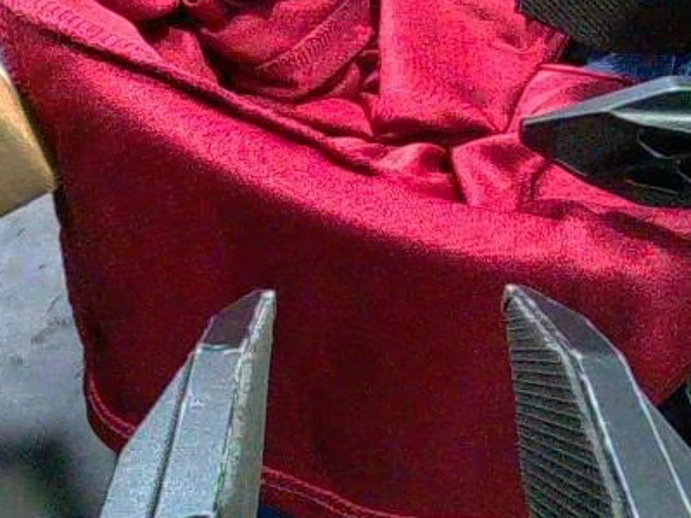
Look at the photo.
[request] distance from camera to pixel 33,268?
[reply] It's about 412 mm away.
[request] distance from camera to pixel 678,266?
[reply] It's about 162 mm away.
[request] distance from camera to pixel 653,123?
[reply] It's about 147 mm away.
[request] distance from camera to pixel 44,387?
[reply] It's about 371 mm away.
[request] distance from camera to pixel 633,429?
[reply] It's about 76 mm away.
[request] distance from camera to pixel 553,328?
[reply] It's about 93 mm away.
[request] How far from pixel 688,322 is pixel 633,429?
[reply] Roughly 108 mm.
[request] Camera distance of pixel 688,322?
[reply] Pixel 688,322 sits about 172 mm away.
